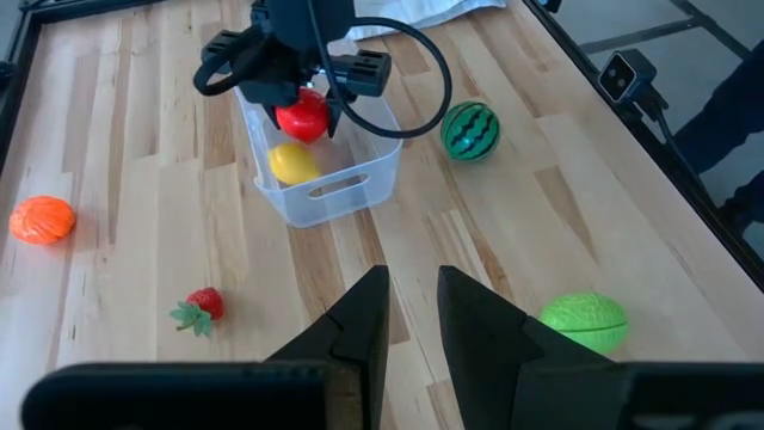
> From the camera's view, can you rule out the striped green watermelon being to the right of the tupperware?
No
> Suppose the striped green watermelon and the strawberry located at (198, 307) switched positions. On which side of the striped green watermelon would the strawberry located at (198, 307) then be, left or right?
Right
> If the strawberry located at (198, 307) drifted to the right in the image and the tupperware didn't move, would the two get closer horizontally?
Yes
